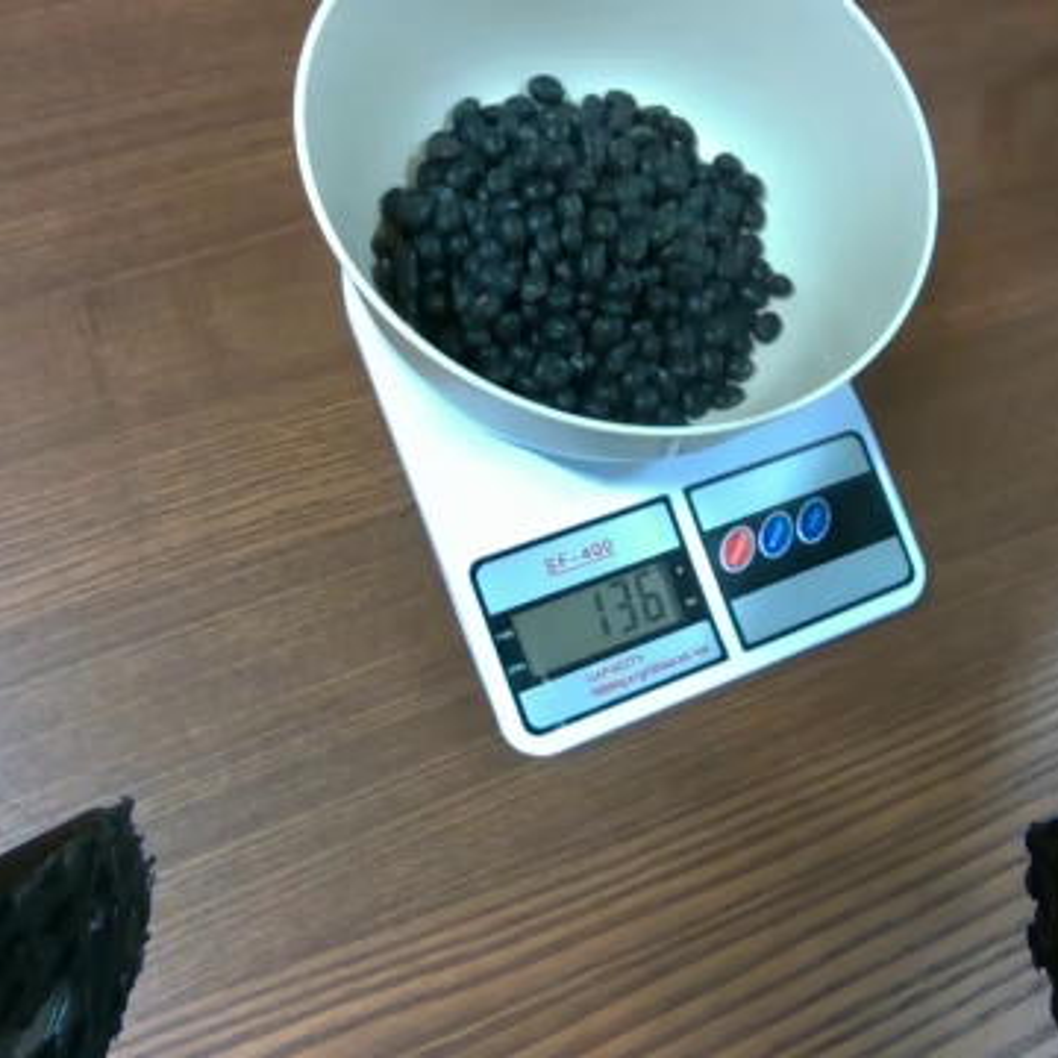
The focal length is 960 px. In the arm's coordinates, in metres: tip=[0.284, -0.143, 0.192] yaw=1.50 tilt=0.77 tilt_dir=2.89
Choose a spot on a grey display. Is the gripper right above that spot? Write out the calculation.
Grey display: pixel (624, 606)
Where the gripper would land: (492, 839)
Gap right in the picture ~ 0.037 m
Gap up in the picture ~ 0.069 m
Picture right, in the arm's axes = (cos(yaw), sin(yaw)) = (cos(1.50), sin(1.50)) = (0.071, 0.997)
Picture up, in the arm's axes = (-sin(yaw), cos(yaw)) = (-0.997, 0.071)
Move = gap right * picture right + gap up * picture up = 0.037 * (0.071, 0.997) + 0.069 * (-0.997, 0.071) = (-0.066, 0.042) m
New position = tip + move = (0.284, -0.143) + (-0.066, 0.042) = (0.218, -0.101) m
Length of the move = sqrt((-0.066)**2 + 0.042**2) = 0.078 m
Lined up (within 0.02 m)? 0.078 >= 0.02, so no
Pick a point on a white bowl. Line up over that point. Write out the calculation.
White bowl: pixel (774, 72)
Where the gripper would land: (492, 839)
Gap right in the picture ~ 0.073 m
Gap up in the picture ~ 0.229 m
Picture right, in the arm's axes = (cos(yaw), sin(yaw)) = (cos(1.50), sin(1.50)) = (0.071, 0.997)
Picture up, in the arm's axes = (-sin(yaw), cos(yaw)) = (-0.997, 0.071)
Move = gap right * picture right + gap up * picture up = 0.073 * (0.071, 0.997) + 0.229 * (-0.997, 0.071) = (-0.223, 0.089) m
New position = tip + move = (0.284, -0.143) + (-0.223, 0.089) = (0.061, -0.054) m
Length of the move = sqrt((-0.223)**2 + 0.089**2) = 0.240 m
Lined up already (within 0.02 m)? 0.240 >= 0.02, so no
